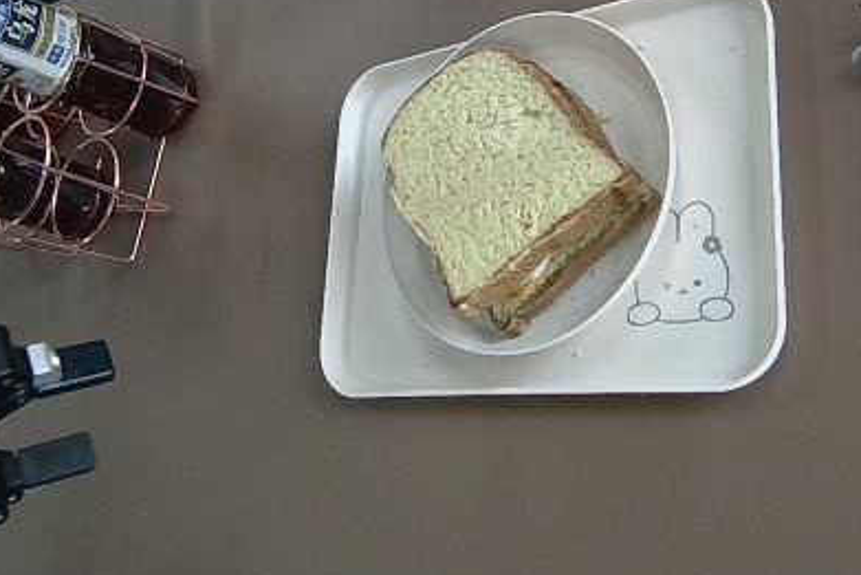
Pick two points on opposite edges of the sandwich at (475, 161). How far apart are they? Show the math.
Physical span ≈ 14.7 cm
Edge pixels: (412, 95), (582, 274)
Span in pixels = √((582 - 412)² + (274 - 95)²) = 247 px
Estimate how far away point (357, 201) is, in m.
0.684
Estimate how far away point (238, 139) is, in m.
0.781
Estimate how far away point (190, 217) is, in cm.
79.3
